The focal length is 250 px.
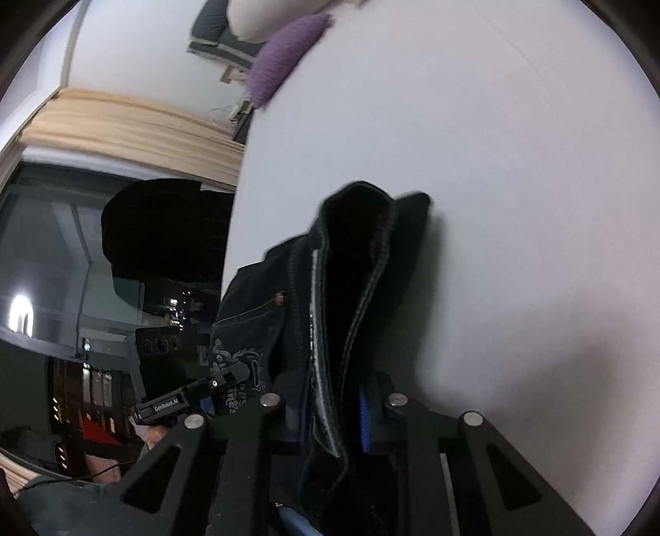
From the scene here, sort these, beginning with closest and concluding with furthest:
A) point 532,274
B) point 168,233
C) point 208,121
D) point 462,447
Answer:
1. point 462,447
2. point 532,274
3. point 168,233
4. point 208,121

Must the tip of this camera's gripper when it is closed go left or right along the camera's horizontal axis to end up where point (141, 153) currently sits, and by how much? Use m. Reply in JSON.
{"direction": "left", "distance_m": 1.102}

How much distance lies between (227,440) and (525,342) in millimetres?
127

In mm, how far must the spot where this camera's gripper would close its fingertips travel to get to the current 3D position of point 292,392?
45

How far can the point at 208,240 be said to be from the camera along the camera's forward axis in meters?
0.974

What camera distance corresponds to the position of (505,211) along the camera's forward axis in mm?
108

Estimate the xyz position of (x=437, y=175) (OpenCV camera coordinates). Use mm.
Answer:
(71, -74, 147)

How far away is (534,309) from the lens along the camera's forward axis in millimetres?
90

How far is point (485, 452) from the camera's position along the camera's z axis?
0.169 ft

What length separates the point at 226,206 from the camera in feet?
3.449

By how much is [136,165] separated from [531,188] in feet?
5.505

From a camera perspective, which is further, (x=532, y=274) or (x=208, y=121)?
(x=208, y=121)

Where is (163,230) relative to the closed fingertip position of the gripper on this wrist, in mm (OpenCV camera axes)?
(-705, -274, 760)

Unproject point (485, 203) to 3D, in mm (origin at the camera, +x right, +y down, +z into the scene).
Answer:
(87, -46, 117)

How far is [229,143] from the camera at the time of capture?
55.87 inches

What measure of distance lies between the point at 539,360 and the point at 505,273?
47mm

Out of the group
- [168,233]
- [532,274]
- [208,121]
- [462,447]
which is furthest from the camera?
[208,121]

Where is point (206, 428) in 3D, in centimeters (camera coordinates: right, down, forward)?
(-3.8, 4.3, 6.3)

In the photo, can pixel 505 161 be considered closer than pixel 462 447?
No

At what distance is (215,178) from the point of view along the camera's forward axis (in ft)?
4.281

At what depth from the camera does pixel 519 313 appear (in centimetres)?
9.6

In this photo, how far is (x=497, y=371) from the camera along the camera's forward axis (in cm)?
10.1

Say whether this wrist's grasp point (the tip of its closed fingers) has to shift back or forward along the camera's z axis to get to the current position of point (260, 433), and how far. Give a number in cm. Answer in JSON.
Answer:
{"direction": "back", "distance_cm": 6.7}

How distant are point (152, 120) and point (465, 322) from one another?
6.252 feet

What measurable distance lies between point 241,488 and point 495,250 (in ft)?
0.465

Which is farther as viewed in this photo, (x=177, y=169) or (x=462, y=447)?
(x=177, y=169)

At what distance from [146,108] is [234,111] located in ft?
2.197
